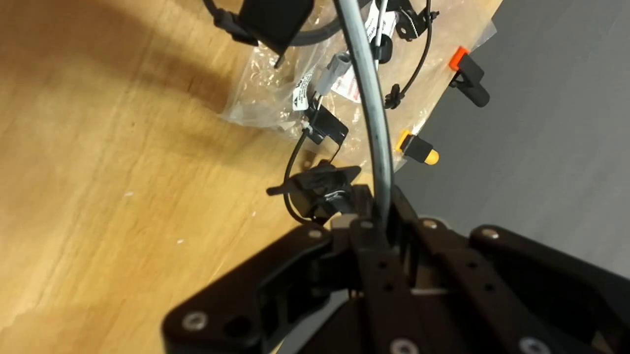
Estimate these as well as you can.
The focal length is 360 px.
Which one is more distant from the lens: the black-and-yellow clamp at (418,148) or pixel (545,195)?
Pixel (545,195) lies farther out.
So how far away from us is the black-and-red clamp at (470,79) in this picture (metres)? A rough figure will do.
It's 0.46 metres away.
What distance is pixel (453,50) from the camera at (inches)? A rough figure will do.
Maybe 18 inches.
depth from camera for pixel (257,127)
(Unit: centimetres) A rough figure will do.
Estimated at 32 centimetres.
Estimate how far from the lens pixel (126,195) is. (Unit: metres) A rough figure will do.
0.27 metres, roughly.
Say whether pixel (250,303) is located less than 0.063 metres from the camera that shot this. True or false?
False.
